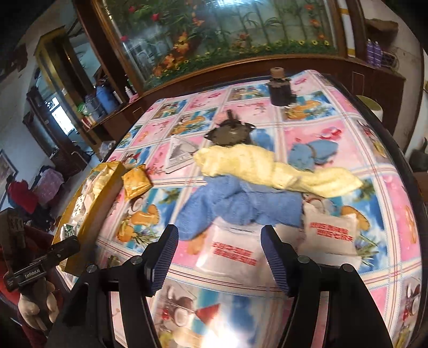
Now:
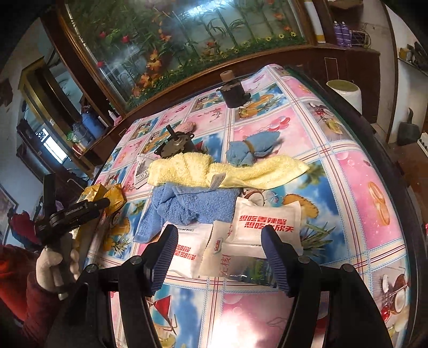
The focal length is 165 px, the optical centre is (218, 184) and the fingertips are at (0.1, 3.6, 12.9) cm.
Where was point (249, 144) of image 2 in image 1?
[313, 150]
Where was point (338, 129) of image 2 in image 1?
[383, 152]
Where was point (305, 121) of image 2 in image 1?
[356, 138]
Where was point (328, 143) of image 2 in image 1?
[376, 163]
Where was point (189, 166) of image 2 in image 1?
[256, 160]
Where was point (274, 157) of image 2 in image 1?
[337, 168]
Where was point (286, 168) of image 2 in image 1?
[345, 181]
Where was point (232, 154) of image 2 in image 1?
[297, 156]
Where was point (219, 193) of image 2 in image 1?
[288, 196]
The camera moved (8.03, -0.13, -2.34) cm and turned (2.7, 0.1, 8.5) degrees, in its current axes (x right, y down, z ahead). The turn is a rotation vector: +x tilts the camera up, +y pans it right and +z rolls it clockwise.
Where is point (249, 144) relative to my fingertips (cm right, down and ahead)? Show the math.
Match in image 1: (313, 150)
Lens distortion: too large to triangulate
Depth ≈ 22.7 cm
Right of the camera ≈ 4.5 cm
Down from the camera ≈ -5.6 cm
Offset = (right, down, depth) - fingertips = (4.5, -5.6, 22.7) - (0.1, 3.6, 12.9) = (4.4, -9.2, 9.8) cm
Would the fingertips close on that exact spot? no
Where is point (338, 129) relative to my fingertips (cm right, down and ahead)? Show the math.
Match in image 1: (383, 152)
Lens distortion: too large to triangulate
Depth ≈ 18.8 cm
Right of the camera ≈ 18.0 cm
Down from the camera ≈ -8.2 cm
Offset = (right, down, depth) - fingertips = (18.0, -8.2, 18.8) - (0.1, 3.6, 12.9) = (17.9, -11.8, 5.9) cm
Would the fingertips close on that exact spot? no
